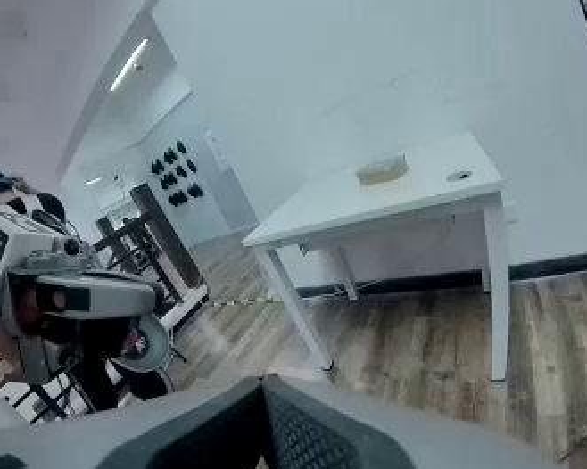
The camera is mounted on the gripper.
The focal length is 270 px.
Camera distance of the surface at column 256, row 186?
[A] 4.56m
[B] 2.70m
[C] 1.60m
[D] 0.95m
=> C
Between the white table at column 436, row 205 and the tan block at column 382, row 172, which is at greater depth?
[A] the white table
[B] the tan block
=> B
The tan block at column 382, row 172 to the white table at column 436, row 205, how far?
[A] 0.48m
[B] 0.13m
[C] 0.25m
[D] 0.06m
=> C
